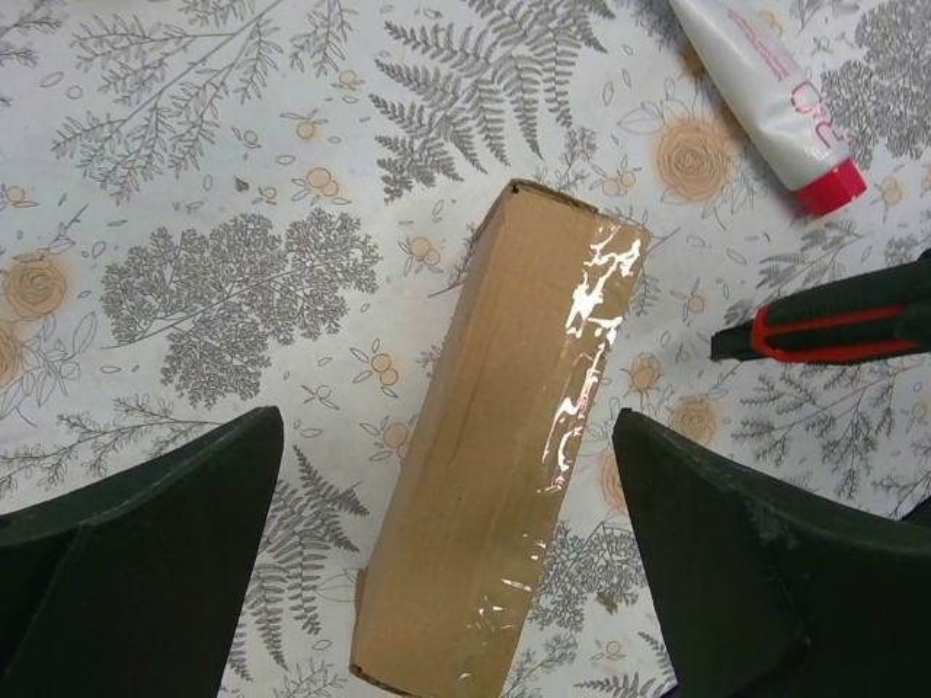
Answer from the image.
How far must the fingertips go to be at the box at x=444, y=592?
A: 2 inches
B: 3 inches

B

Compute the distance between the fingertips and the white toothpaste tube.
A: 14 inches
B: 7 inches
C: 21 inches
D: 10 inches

D

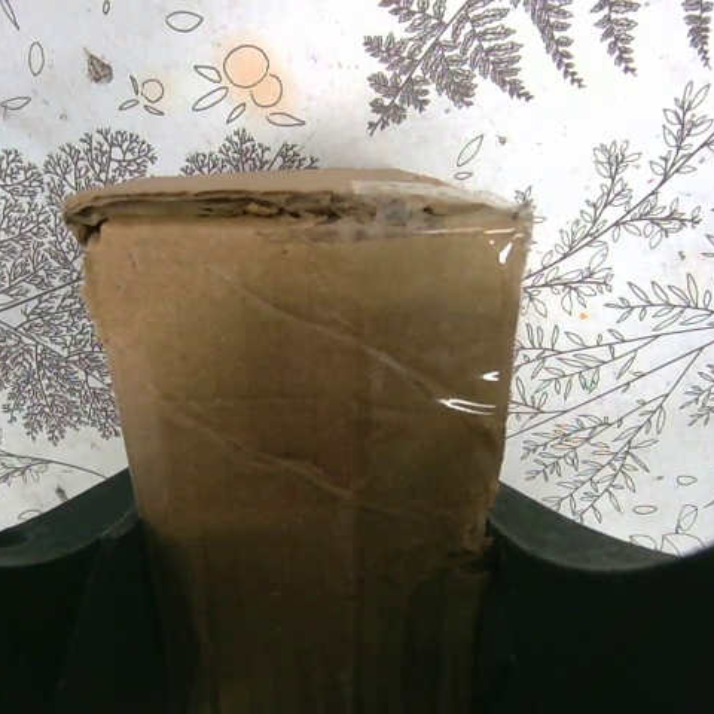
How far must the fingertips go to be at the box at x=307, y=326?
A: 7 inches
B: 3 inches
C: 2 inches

B

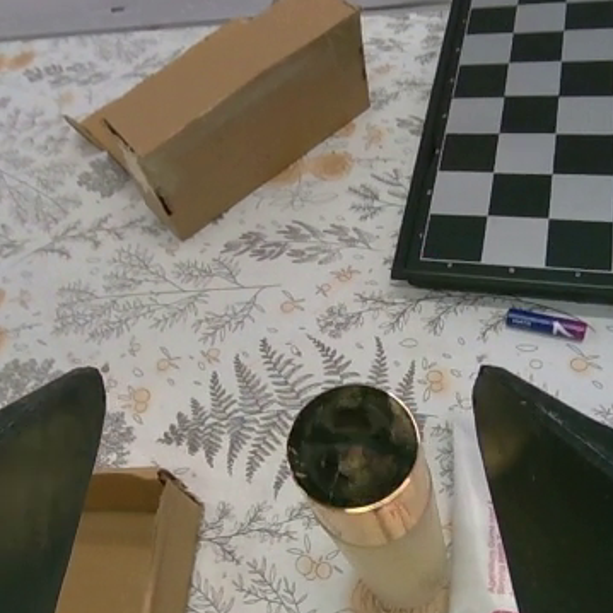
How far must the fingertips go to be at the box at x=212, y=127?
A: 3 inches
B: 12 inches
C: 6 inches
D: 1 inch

B

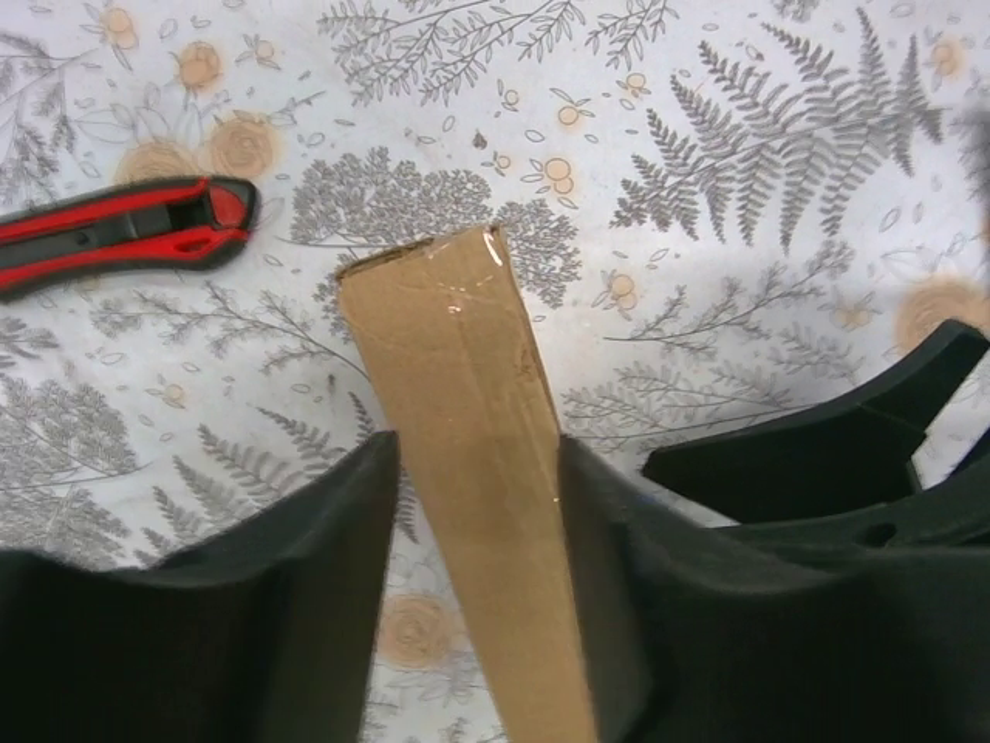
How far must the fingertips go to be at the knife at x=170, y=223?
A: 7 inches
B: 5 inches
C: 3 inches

A

